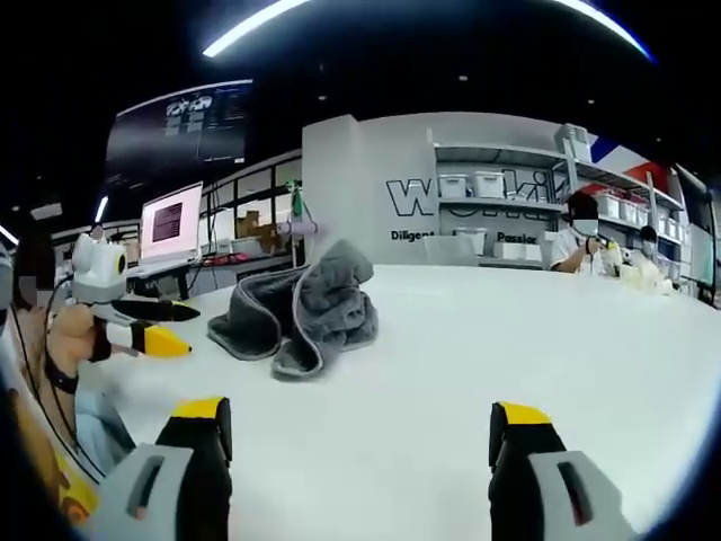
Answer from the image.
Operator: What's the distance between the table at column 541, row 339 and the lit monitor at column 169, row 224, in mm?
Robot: 1003
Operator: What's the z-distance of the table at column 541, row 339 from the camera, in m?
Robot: 0.268
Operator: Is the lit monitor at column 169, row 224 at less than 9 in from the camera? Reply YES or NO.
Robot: NO.
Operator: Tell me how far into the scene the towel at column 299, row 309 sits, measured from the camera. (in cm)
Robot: 27.7
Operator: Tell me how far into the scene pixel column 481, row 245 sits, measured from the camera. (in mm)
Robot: 2095
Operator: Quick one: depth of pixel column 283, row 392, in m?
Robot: 0.208
